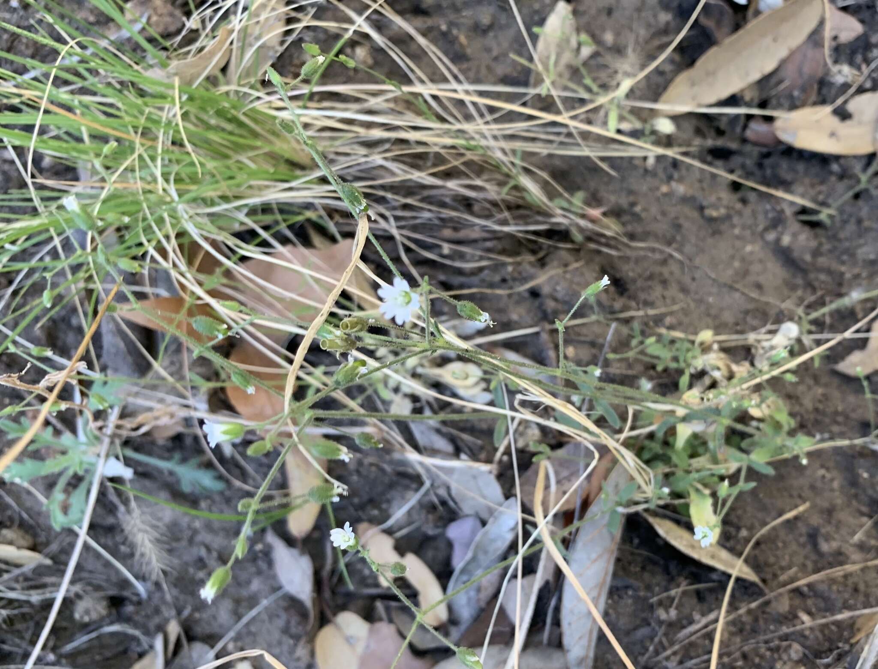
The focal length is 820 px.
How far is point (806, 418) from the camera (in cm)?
25.6
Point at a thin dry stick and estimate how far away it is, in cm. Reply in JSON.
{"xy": [310, 339], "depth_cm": 18.9}
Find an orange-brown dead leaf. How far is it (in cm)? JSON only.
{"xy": [169, 316], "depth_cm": 24.5}
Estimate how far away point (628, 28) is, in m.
0.277
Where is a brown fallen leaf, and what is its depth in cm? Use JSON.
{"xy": [291, 279], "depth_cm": 25.1}
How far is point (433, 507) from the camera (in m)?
0.254
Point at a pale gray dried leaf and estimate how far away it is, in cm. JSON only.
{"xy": [482, 562], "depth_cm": 24.4}
